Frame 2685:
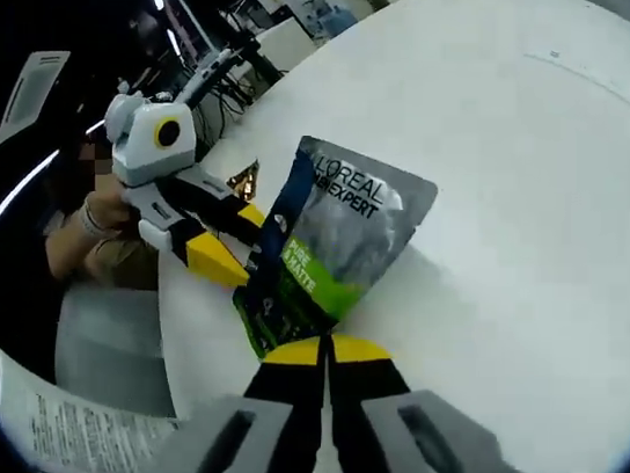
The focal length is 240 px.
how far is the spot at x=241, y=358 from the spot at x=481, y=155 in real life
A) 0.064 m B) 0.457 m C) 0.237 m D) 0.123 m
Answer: C
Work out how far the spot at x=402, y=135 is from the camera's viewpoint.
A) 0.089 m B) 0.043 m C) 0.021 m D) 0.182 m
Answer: D
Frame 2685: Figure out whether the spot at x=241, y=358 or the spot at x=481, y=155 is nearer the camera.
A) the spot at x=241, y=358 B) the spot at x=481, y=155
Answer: B
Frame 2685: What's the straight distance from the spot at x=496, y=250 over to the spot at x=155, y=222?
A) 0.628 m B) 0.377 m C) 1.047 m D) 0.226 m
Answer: D
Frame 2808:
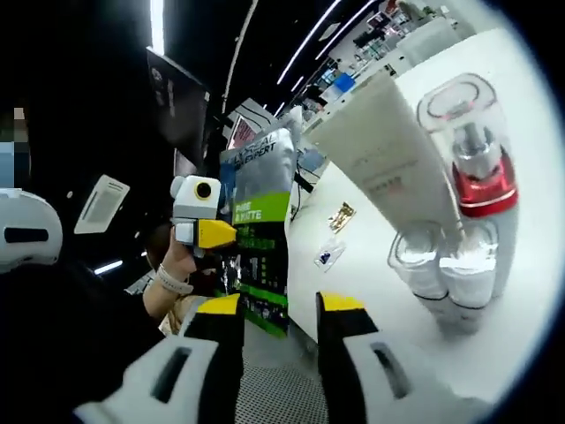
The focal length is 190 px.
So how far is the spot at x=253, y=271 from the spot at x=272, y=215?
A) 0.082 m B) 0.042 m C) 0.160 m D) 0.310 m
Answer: B
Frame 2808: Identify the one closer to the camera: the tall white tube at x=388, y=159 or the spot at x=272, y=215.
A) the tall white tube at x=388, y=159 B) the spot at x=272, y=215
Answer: A
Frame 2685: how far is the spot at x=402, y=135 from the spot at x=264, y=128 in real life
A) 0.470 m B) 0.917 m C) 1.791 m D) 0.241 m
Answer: D
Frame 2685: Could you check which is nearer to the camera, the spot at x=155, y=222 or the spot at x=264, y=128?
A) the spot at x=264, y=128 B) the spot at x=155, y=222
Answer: B
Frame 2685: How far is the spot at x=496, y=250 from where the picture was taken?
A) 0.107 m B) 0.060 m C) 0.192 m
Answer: A
